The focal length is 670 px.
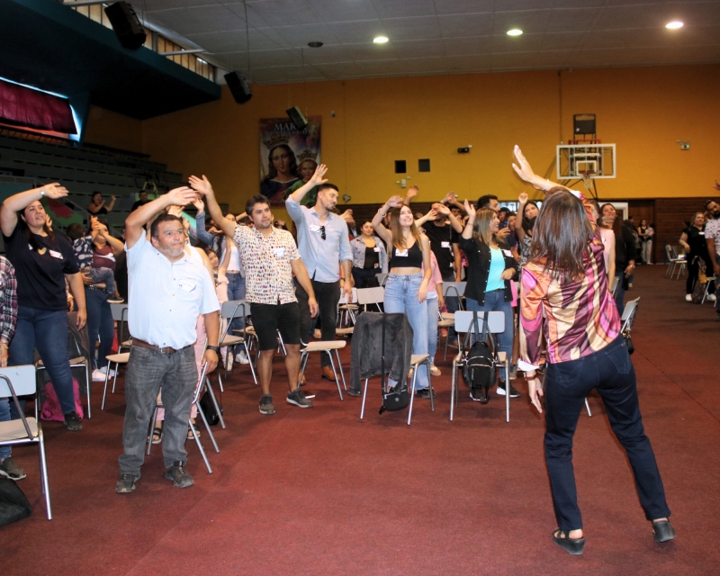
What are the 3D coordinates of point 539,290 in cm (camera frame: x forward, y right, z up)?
(264, 71, -1)

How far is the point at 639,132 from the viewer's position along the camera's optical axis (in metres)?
18.4

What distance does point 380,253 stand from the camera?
943 cm

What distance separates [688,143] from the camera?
1836 centimetres

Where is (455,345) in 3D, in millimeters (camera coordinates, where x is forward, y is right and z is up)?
(7789, 1118, -667)

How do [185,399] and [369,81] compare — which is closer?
[185,399]

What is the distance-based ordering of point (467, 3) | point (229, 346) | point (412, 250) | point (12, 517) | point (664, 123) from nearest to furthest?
point (12, 517)
point (412, 250)
point (229, 346)
point (467, 3)
point (664, 123)

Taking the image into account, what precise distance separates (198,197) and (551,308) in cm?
201

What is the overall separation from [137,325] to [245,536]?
48.0 inches

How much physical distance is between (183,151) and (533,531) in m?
19.1

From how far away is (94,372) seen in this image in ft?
21.0

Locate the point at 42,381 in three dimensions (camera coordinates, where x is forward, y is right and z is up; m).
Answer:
(4.92, -2.34, -0.69)

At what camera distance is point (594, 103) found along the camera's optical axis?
60.1 feet

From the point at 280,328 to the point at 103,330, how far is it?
221 cm

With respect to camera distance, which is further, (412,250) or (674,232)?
(674,232)

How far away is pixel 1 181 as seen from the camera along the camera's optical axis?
1070 cm

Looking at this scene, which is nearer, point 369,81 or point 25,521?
point 25,521

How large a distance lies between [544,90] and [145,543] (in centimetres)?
1781

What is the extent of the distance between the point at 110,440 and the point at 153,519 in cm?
149

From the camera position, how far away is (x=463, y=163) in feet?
61.5

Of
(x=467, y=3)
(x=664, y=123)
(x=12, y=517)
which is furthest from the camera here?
(x=664, y=123)

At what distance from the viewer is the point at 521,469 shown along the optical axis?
12.3 ft

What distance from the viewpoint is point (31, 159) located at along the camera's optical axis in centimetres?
1445
